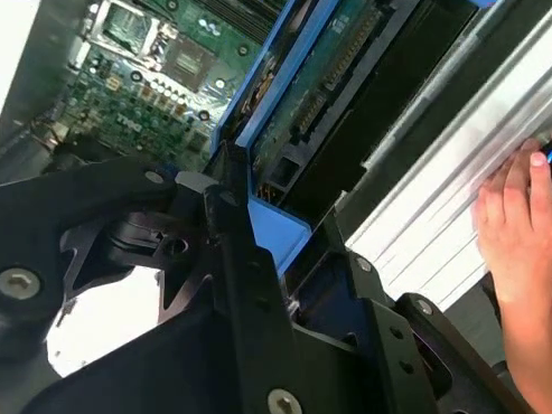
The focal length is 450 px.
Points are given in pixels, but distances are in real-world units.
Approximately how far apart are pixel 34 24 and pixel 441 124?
0.268 meters

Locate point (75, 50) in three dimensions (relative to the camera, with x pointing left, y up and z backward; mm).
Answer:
(186, 145, -401)

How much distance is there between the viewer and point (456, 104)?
293mm

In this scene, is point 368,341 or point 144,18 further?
point 144,18

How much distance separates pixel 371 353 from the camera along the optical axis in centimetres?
8.8

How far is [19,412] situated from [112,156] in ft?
1.219

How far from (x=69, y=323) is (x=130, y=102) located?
13.56 inches

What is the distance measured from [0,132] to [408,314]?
1.046 ft

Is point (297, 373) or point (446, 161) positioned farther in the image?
point (446, 161)

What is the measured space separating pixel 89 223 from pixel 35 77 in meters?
0.299

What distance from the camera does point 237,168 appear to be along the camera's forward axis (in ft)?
0.442

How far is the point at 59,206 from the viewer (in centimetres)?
8.2

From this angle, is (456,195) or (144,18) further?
(456,195)

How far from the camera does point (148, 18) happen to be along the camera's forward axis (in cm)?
39.6

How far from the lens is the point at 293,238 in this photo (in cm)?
12.5

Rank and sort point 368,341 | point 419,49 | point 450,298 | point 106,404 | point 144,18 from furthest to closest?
point 450,298, point 144,18, point 419,49, point 368,341, point 106,404

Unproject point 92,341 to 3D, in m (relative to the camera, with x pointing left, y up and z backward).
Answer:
(0.263, -0.194, -0.615)

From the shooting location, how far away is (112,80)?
0.411 metres

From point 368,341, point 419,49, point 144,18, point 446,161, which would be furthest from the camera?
point 446,161

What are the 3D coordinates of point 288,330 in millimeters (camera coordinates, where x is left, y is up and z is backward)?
(-2, -22, -77)

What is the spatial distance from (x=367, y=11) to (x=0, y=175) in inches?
12.25

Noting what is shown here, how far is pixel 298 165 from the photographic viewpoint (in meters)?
0.131

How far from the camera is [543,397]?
2.057 feet
